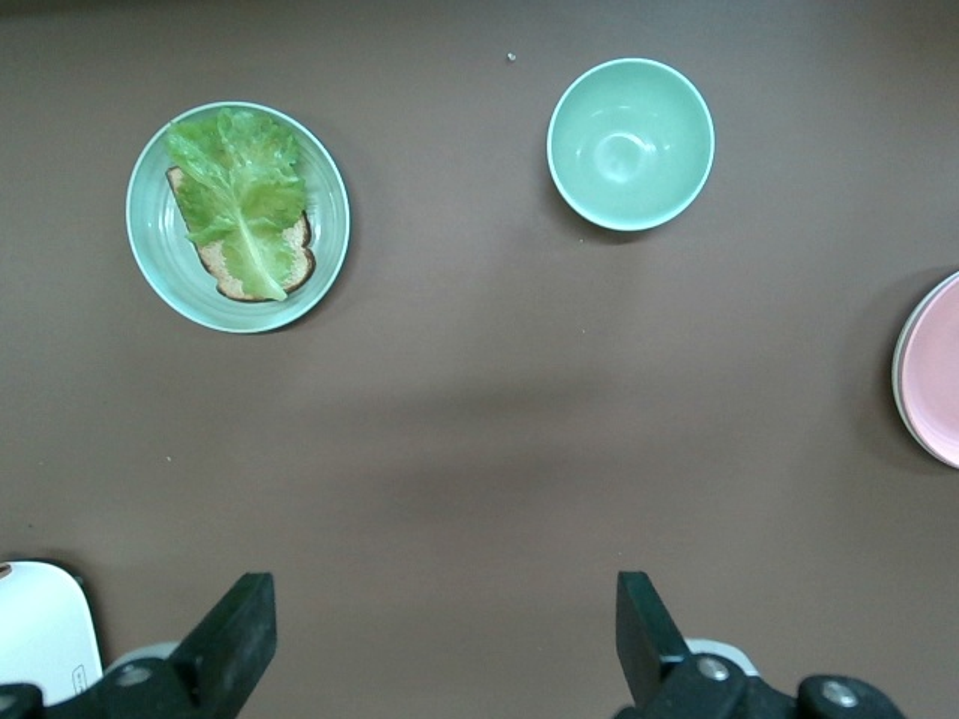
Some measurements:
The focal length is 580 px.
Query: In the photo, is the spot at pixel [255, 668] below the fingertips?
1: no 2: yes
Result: 2
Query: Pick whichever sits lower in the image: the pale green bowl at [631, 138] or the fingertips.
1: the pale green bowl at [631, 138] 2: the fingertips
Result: 2
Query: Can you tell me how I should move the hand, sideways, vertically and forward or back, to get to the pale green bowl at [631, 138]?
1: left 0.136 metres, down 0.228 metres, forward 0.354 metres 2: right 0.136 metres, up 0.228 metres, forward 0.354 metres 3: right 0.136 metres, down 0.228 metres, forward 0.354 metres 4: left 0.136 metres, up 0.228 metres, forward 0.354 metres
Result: 2
